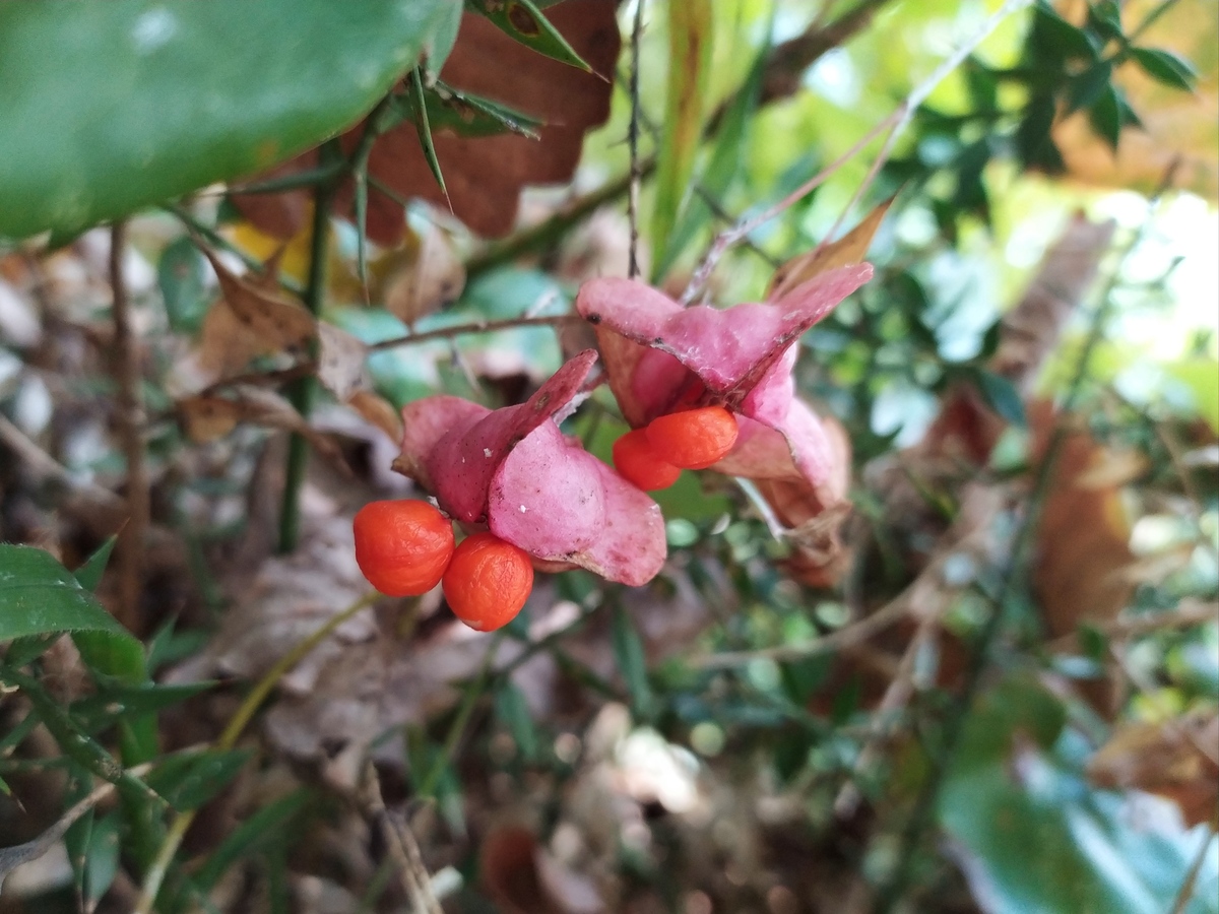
The distance between the lens and the pink fruit husk @ 724,371 is 7 cm.
Seen from the camera, of the thin twig @ 128,438 and the cluster of orange seeds @ 437,560 the further one is the thin twig.
Measured point to point, the pink fruit husk @ 724,371 and the cluster of orange seeds @ 437,560 are 2 cm apart.
